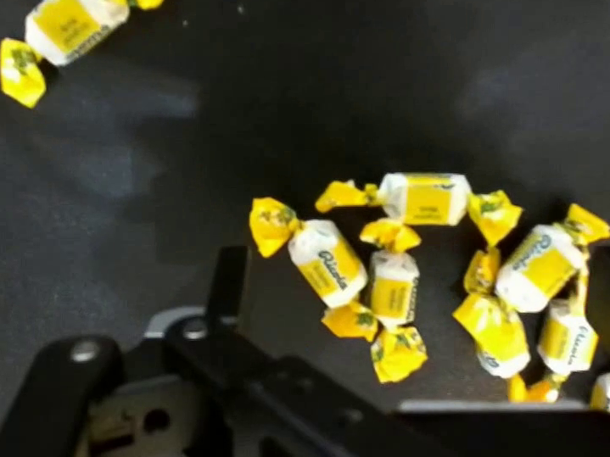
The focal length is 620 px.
distance from camera to the lone candy located at column 76, row 20:
15.7 centimetres
distance from camera to the surface at column 77, row 43:
16.0 centimetres
distance from camera to the surface at column 572, row 268:
18.3 centimetres
distance from camera to the surface at column 129, row 261:
19.6 centimetres
